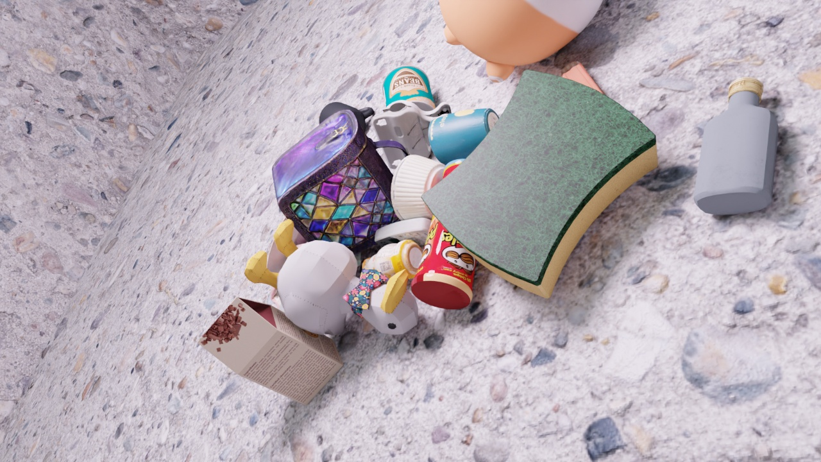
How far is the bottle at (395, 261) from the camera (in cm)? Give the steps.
Edges: (363, 261), (420, 262)
Physical size ~ 9.2 cm
Apparent size = sqrt((420 - 363)**2 + (262 - 261)**2) = 57 px
Focal length ~ 590 px
Distance = focal length * physical size / apparent size = 590 * 9.2 / 57 = 95.2 cm
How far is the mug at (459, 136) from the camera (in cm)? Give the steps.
Edges: (428, 137), (498, 118)
Physical size ~ 12.3 cm
Apparent size = sqrt((498 - 428)**2 + (137 - 118)**2) = 73 px
Distance = focal length * physical size / apparent size = 590 * 12.3 / 73 = 99.4 cm
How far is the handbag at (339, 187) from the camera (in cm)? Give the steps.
Edges: (342, 103), (342, 244)
Physical size ~ 24.1 cm
Apparent size = 244 - 103 = 141 px
Distance = focal length * physical size / apparent size = 590 * 24.1 / 141 = 100.8 cm
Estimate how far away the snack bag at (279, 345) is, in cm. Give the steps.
Edges: (217, 318), (329, 381)
Physical size ~ 20.1 cm
Apparent size = sqrt((329 - 217)**2 + (381 - 318)**2) = 129 px
Distance = focal length * physical size / apparent size = 590 * 20.1 / 129 = 91.9 cm
